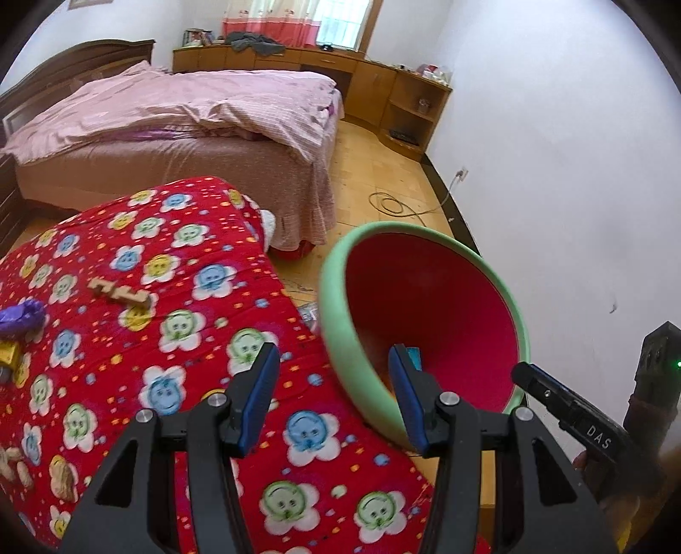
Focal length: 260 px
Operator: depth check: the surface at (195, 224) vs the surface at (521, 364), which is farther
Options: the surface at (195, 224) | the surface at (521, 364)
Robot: the surface at (195, 224)
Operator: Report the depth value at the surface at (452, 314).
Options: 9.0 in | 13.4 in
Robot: 13.4 in
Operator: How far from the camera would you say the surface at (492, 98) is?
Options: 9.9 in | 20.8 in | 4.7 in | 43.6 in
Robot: 43.6 in
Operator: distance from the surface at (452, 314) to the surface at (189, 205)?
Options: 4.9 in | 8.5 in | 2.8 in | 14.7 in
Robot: 14.7 in
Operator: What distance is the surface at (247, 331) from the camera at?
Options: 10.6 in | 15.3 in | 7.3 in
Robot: 7.3 in
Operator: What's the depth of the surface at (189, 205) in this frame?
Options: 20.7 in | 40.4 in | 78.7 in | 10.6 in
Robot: 10.6 in
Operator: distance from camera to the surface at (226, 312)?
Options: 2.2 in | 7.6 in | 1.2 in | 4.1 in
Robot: 7.6 in
